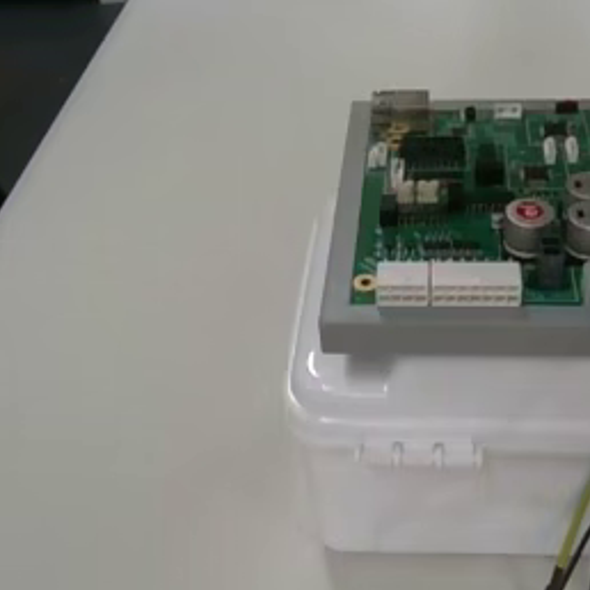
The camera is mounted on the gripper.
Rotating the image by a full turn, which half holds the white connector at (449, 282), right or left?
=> right
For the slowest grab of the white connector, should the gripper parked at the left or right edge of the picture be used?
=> left
